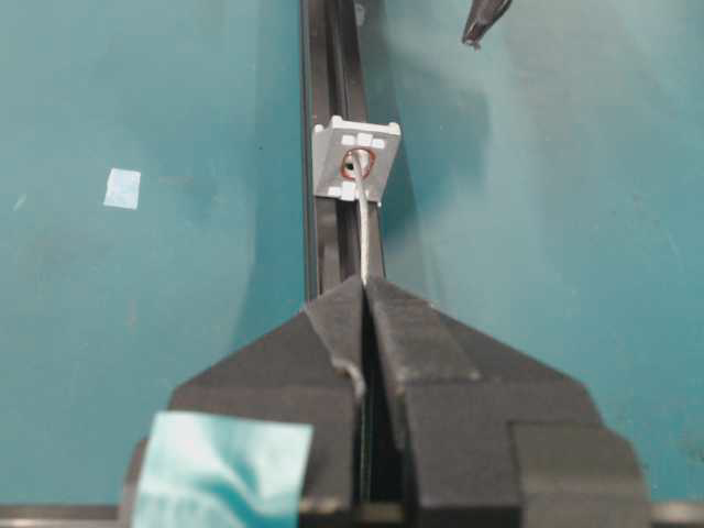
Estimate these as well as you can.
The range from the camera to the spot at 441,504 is 0.078 meters.
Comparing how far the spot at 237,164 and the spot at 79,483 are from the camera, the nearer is the spot at 79,483.
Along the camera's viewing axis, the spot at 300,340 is 0.112 meters out.
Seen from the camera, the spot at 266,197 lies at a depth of 0.258 meters.
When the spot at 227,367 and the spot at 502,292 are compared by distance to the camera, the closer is the spot at 227,367.
